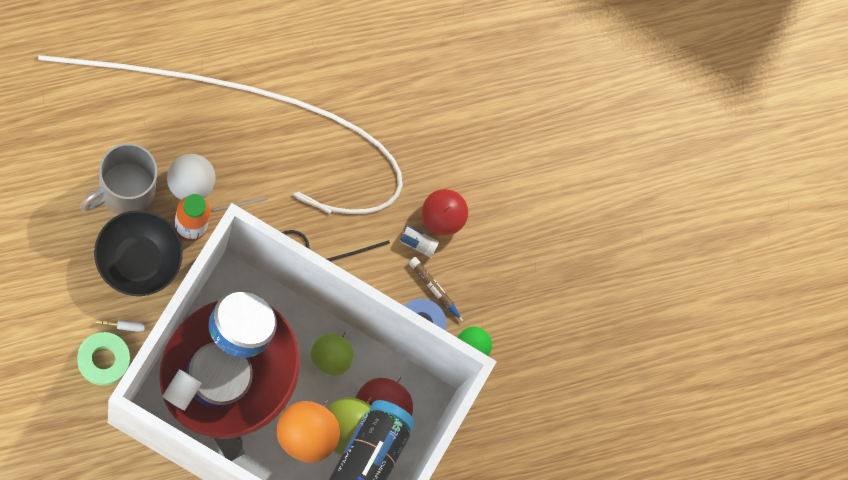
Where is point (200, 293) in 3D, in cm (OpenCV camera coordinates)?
(-30.8, 7.4, 303.8)

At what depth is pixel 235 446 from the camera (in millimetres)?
2945

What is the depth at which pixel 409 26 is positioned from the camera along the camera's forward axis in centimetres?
316.7

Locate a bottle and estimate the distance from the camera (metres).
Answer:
(192, 217), 2.947 metres

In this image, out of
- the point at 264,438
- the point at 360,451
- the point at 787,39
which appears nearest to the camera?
the point at 360,451

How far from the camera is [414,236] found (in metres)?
3.075

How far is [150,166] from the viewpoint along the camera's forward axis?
3011 millimetres

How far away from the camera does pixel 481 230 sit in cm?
311.8

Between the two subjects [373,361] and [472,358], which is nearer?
[472,358]

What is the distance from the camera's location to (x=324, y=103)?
3124 mm

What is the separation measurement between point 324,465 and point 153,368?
268mm

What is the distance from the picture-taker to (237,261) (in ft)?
10.023

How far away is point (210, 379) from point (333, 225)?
0.319 m

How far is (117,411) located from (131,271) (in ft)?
0.886

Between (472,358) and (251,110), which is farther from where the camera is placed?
(251,110)

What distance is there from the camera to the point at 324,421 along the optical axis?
2.842 metres

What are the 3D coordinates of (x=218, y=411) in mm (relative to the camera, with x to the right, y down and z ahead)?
(-274, 228, 2935)

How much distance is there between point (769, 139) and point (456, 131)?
46.2 cm

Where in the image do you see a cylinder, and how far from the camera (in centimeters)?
[181,390], 285.6 centimeters
